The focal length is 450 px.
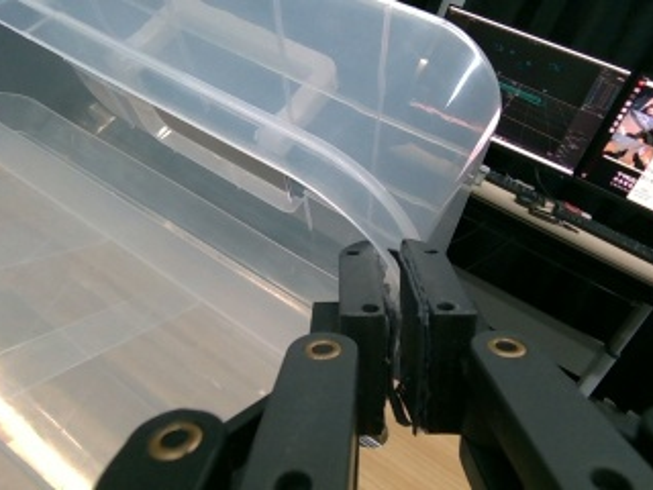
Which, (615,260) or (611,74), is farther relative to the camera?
(611,74)

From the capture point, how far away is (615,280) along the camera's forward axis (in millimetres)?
947

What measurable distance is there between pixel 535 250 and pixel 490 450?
1.042 metres

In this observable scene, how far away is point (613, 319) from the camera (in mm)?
1716

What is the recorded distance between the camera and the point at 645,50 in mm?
1482

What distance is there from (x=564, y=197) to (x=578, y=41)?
23.18 inches

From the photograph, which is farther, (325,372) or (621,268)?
(621,268)

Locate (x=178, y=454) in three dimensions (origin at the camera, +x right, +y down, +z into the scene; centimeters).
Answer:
(-1.8, 2.5, 5.4)

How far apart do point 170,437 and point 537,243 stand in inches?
42.55

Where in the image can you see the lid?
(329, 113)

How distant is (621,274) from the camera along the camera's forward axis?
93.9cm

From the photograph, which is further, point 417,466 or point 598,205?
point 598,205

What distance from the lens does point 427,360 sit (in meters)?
0.079

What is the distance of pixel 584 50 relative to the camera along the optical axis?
4.366ft

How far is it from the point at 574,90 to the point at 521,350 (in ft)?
5.133

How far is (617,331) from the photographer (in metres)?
1.402

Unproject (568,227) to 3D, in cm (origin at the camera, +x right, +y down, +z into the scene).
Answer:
(64.4, -4.6, 114.0)

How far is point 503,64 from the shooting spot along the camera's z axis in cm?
141.7
